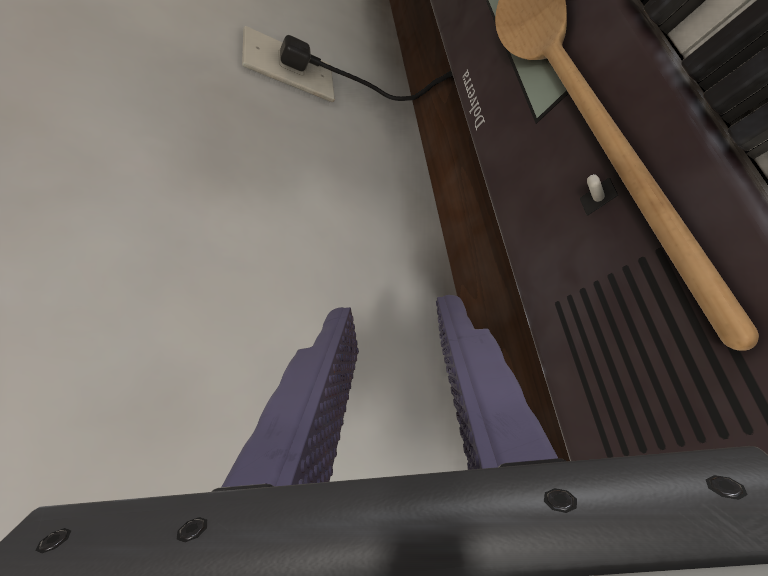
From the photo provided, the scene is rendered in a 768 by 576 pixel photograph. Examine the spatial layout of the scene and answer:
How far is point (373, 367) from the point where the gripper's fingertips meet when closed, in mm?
192

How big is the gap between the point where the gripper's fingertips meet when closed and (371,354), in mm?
195

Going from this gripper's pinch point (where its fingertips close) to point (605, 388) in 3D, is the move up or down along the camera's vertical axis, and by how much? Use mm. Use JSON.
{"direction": "down", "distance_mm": 35}

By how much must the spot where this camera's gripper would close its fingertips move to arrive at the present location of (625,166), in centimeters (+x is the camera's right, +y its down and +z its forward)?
(11.9, -8.1, 1.5)

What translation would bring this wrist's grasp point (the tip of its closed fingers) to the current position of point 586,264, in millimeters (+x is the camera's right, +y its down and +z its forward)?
(111, -31, 40)

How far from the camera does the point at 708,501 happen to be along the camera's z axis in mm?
62

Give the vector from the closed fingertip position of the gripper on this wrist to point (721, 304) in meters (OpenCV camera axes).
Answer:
(0.135, -0.011, -0.028)

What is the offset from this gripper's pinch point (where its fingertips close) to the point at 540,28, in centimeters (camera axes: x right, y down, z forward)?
(10.2, -19.7, 8.9)

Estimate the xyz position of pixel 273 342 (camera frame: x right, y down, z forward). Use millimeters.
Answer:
(-90, 45, 350)

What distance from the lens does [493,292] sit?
0.388 m

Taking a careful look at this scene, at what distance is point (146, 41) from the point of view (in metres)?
0.425

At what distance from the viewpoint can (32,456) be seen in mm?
242

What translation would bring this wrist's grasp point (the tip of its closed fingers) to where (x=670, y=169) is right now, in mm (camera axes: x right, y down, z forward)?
(138, -77, 8)

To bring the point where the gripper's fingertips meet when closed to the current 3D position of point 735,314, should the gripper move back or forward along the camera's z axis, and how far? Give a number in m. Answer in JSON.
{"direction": "back", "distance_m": 0.032}

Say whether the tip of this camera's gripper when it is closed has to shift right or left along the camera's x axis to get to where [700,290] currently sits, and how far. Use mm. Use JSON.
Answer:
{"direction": "right", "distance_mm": 132}

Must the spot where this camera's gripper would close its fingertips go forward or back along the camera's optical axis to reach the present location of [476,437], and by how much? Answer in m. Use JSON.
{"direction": "back", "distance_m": 0.108}

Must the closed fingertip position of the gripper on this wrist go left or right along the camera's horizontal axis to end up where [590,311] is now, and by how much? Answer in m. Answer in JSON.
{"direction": "right", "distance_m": 0.110}

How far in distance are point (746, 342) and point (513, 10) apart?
27.6cm
